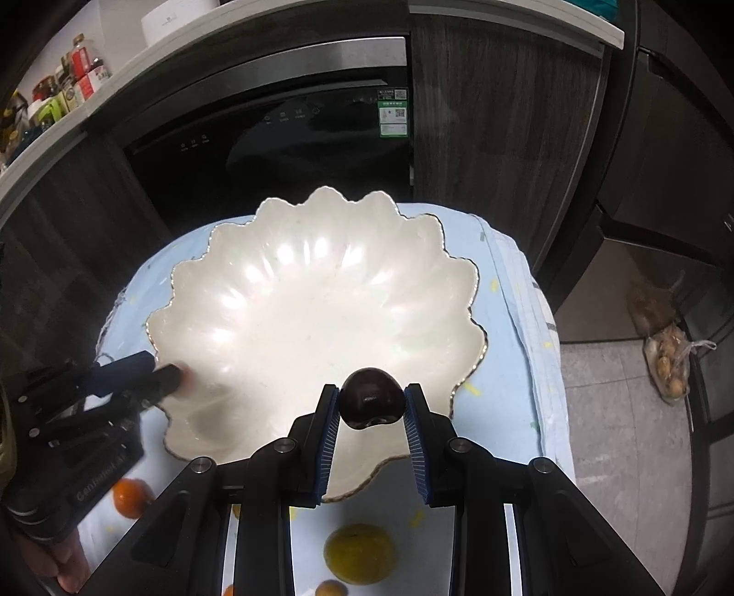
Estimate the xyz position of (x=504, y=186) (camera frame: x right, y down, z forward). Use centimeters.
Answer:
(24.4, -23.6, 44.5)

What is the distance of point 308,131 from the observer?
38.4cm

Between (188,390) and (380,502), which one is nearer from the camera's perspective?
(380,502)

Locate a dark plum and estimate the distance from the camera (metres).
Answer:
(371,404), 0.110 metres

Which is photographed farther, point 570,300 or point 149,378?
point 570,300

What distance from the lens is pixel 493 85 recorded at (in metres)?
0.287

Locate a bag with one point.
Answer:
(670, 362)

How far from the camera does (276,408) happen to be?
0.710ft

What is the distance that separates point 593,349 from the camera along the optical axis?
0.701 metres

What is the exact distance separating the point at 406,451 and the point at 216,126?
1.761ft

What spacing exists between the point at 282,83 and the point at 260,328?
1.195ft

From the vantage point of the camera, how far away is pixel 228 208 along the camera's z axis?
1.700 ft

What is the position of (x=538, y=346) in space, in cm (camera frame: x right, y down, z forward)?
(15.2, 2.9, 22.6)

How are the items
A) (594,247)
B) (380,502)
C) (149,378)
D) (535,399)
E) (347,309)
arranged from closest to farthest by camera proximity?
(149,378)
(380,502)
(535,399)
(347,309)
(594,247)

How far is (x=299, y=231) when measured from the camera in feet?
0.948

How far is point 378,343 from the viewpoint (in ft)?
0.796

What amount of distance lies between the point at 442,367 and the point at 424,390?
0.067ft

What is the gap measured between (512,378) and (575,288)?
42.7 cm

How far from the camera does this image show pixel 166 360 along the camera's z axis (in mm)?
202
